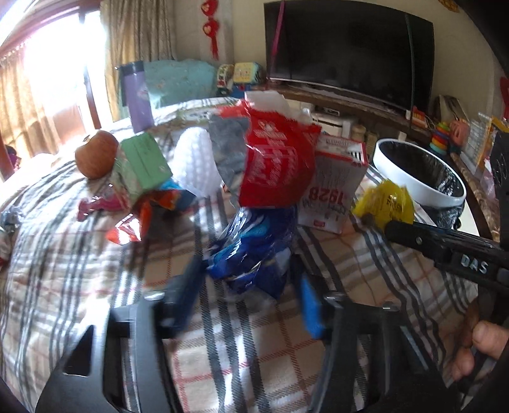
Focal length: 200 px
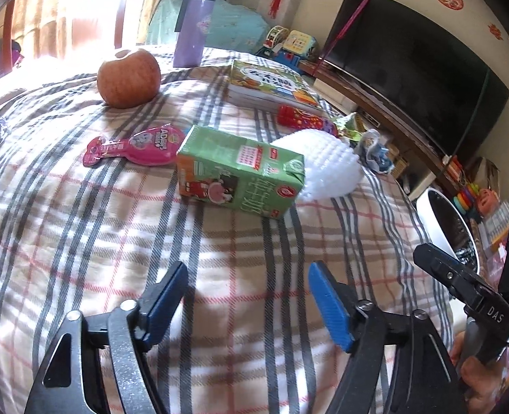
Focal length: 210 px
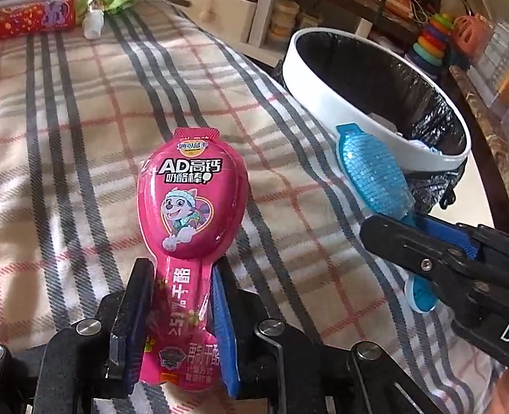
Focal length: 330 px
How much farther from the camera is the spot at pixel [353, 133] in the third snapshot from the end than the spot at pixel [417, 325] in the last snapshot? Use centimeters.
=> 84.6
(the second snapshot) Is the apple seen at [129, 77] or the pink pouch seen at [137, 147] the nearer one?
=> pink pouch
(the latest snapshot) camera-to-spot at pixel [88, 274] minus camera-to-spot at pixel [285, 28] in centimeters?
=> -94.0
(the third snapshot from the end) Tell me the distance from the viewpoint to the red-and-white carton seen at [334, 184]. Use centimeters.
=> 13.5
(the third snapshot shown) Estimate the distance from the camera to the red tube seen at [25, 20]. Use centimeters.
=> 19.0
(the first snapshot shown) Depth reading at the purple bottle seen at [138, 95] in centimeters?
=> 36.2
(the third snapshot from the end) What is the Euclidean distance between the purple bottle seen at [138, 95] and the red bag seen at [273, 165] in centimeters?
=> 45.2
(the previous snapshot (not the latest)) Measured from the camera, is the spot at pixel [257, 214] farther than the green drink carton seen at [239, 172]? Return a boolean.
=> True
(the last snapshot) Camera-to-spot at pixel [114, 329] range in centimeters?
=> 7.6
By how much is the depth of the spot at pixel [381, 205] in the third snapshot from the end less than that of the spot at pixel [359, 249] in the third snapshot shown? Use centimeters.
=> 3.5
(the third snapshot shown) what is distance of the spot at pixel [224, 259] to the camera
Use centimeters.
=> 11.8
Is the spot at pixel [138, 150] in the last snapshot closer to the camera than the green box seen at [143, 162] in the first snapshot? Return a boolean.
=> False
